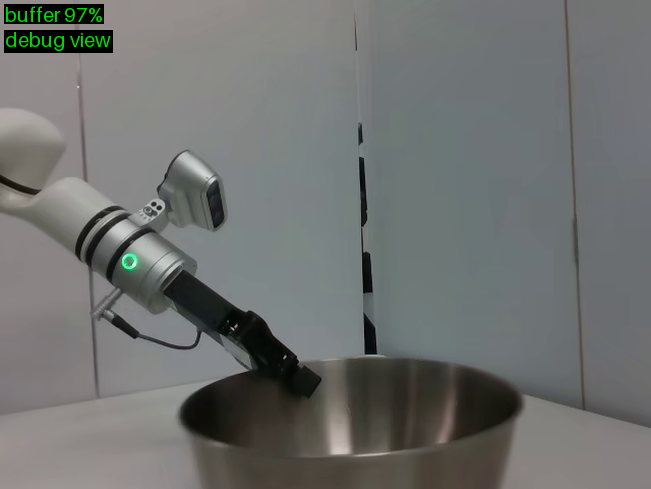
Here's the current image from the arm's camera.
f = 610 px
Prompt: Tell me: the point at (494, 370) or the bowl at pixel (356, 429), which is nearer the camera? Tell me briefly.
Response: That's the bowl at pixel (356, 429).

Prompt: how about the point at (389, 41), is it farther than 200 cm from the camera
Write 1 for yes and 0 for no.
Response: 0

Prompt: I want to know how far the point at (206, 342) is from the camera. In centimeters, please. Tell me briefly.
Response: I'd estimate 86.3 cm.

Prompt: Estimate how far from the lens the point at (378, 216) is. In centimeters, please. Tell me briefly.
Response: Depth: 97.5 cm.

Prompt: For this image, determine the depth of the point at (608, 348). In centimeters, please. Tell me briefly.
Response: It's roughly 64.1 cm from the lens.

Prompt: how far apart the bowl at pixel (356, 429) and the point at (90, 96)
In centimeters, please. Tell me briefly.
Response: Best guess: 53.9 cm.

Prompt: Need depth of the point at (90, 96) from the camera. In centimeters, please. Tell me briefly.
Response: Somewhere near 77.5 cm.

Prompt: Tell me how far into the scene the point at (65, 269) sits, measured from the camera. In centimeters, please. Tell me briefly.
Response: Somewhere near 76.7 cm.

